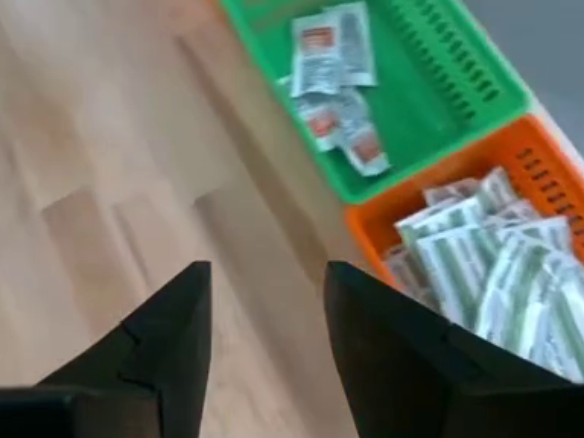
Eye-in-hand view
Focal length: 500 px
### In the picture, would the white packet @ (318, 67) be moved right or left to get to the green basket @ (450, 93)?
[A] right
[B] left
A

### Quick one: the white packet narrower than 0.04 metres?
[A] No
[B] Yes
B

